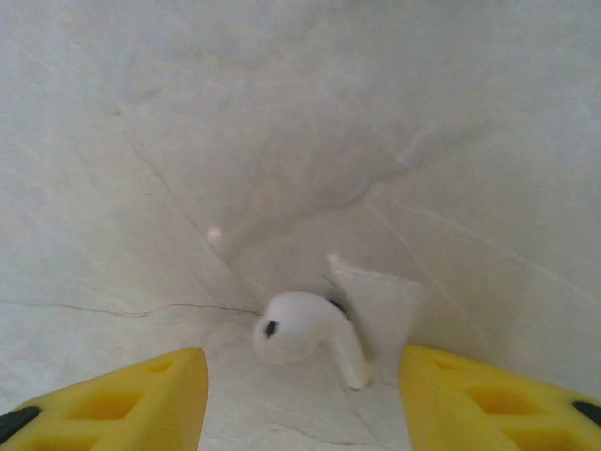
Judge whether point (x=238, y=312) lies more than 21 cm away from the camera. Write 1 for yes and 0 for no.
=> 0
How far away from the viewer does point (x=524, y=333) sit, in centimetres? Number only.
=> 8.1
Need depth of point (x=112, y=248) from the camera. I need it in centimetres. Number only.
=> 9.9
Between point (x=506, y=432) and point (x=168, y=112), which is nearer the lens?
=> point (x=506, y=432)
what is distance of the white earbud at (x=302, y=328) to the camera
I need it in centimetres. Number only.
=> 8.6
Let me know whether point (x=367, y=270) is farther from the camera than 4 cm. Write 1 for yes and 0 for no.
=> 1
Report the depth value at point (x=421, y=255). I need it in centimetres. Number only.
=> 7.8
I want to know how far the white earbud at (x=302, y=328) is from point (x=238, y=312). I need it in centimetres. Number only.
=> 2.1
